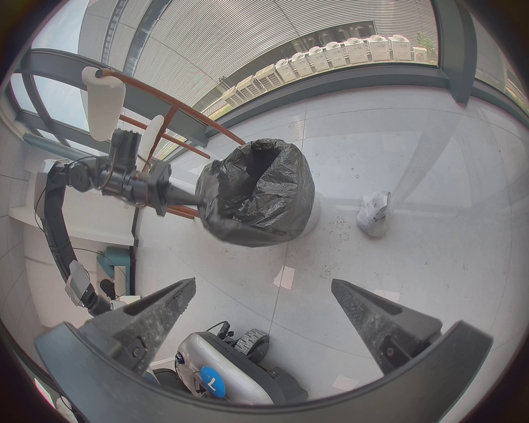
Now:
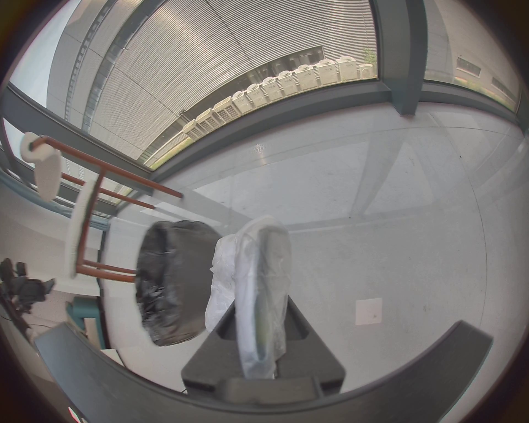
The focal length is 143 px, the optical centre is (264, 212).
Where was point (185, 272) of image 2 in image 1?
[297, 176]
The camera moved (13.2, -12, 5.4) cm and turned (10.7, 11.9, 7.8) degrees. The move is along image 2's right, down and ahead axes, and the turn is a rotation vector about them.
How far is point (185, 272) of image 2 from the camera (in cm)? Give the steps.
In image 1: (297, 176)
Lens distortion: too large to triangulate
Depth by eye: about 20.8 cm
